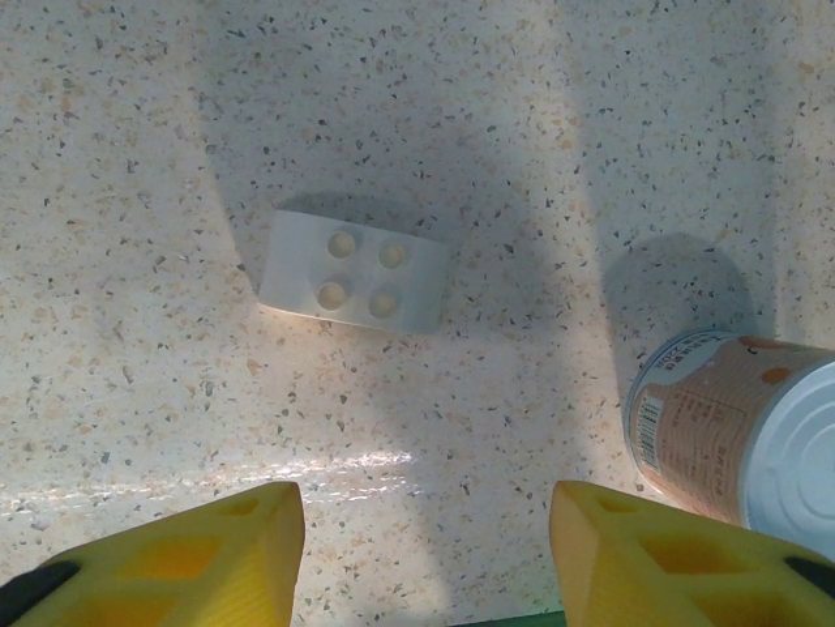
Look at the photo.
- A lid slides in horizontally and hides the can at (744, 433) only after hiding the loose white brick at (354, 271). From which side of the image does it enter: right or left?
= left
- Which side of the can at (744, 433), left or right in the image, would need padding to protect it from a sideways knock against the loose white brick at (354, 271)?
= left
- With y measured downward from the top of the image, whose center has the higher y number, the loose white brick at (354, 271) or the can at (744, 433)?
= the can
